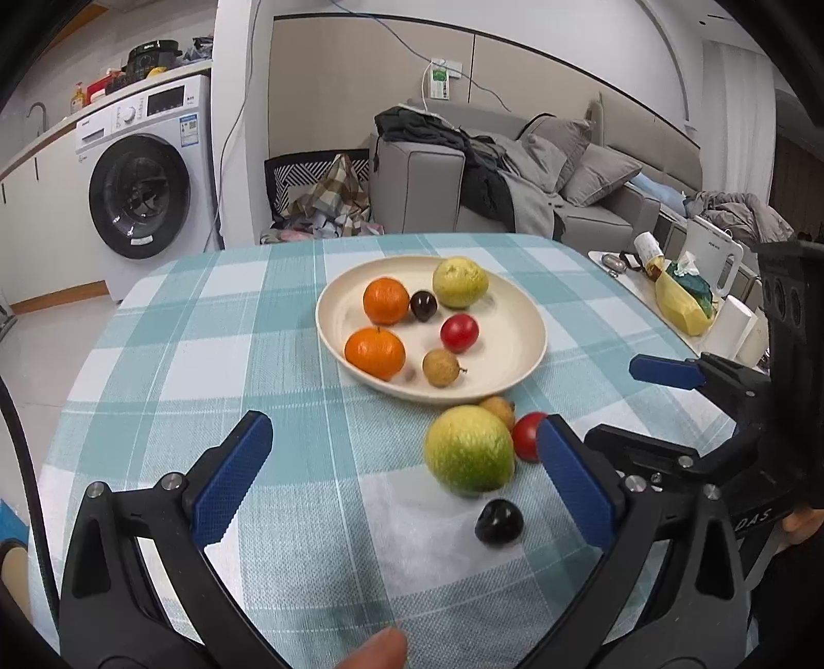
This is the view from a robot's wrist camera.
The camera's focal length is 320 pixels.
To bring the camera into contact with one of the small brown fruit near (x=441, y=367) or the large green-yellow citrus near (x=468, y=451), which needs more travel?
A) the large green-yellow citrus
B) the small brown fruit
B
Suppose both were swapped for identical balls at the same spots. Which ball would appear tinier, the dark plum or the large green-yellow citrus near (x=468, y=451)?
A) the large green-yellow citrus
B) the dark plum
B
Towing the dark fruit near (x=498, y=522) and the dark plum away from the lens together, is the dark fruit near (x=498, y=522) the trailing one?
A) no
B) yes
B
